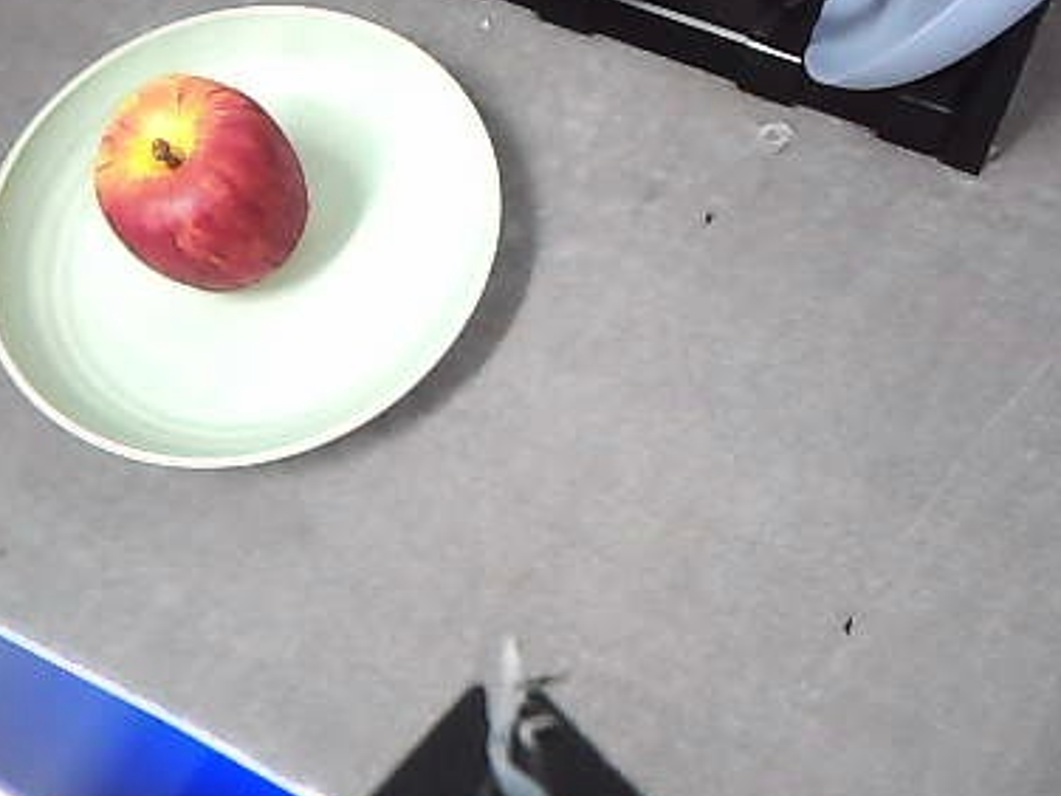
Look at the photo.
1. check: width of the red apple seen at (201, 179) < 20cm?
Yes.
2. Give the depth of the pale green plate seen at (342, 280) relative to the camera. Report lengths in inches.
19.3in or so.
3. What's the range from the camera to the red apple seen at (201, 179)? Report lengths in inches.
17.1in or so.
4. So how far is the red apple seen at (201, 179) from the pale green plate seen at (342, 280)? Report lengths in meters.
roughly 0.075m
